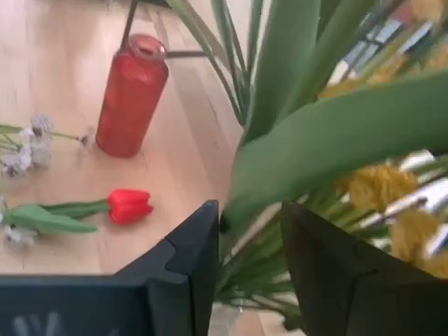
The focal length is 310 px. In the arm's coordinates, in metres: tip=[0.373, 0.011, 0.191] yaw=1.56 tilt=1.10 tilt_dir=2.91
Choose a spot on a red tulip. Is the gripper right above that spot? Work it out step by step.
Red tulip: at (129, 204)
Spot straight below the gripper: (245, 217)
Offset right in the picture: about -0.027 m
Offset up in the picture: about 0.099 m
Picture right, in the arm's axes = (cos(yaw), sin(yaw)) = (cos(1.56), sin(1.56)) = (0.011, 1.000)
Picture up, in the arm's axes = (-sin(yaw), cos(yaw)) = (-1.000, 0.011)
Move = offset right * picture right + offset up * picture up = -0.027 * (0.011, 1.000) + 0.099 * (-1.000, 0.011) = (-0.099, -0.026) m
Goal = tip + move = (0.373, 0.011) + (-0.099, -0.026) = (0.274, -0.015) m
Length of the move = sqrt((-0.099)^2 + (-0.026)^2) = 0.102 m
Lined up (within 0.02 m)? 0.102 >= 0.02, so no
